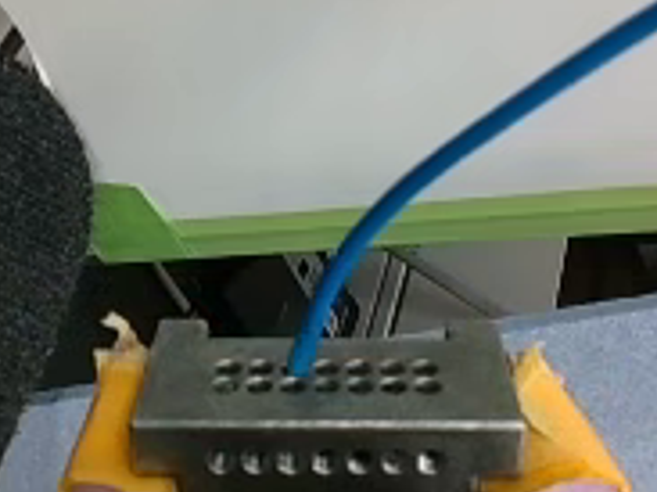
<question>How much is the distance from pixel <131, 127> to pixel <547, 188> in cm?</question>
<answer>15.8 cm</answer>
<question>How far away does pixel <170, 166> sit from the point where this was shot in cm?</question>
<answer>41.9 cm</answer>
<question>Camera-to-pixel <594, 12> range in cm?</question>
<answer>29.2 cm</answer>
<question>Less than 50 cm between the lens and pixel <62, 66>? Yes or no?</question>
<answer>yes</answer>
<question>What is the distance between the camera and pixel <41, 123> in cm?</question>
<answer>41.0 cm</answer>
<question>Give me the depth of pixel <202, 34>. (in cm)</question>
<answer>35.7 cm</answer>
